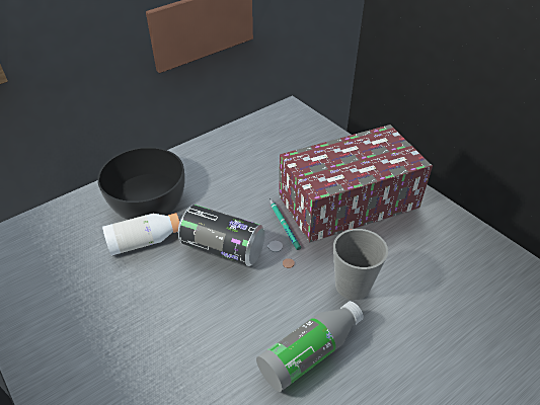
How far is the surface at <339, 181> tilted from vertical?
90°

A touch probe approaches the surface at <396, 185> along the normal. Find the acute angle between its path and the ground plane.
0°

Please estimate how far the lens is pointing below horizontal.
43°

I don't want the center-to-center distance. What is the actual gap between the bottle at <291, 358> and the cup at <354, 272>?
24 mm

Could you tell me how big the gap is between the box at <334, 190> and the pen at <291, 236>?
16 mm

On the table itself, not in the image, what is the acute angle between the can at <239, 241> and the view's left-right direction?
23°

